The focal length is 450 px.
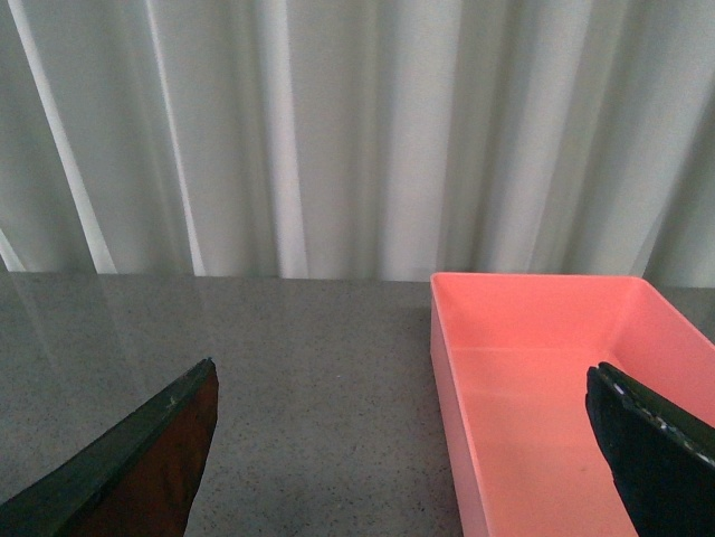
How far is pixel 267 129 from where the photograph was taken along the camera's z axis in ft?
2.014

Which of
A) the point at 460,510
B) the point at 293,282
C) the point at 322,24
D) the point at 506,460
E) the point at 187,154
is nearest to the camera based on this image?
the point at 460,510

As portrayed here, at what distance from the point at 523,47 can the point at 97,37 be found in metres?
0.540

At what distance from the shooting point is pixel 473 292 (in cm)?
52.6

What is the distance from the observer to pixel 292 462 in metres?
0.416

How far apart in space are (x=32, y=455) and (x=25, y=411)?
7.1cm

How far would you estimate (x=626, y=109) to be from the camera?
588 millimetres

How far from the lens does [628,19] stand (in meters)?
0.535

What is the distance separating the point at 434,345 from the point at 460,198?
0.276 metres

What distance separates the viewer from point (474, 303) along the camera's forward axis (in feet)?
1.752

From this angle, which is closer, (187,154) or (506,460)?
(506,460)

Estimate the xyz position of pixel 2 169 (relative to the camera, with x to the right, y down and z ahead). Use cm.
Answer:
(-51.5, -15.2, 64.0)

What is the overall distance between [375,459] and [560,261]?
19.23 inches

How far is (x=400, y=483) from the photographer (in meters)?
0.395

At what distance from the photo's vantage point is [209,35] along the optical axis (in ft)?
1.808

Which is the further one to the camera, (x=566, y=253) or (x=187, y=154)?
(x=566, y=253)

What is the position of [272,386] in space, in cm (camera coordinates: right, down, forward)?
(-9.6, 12.7, 50.2)

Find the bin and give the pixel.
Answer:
(440, 379)
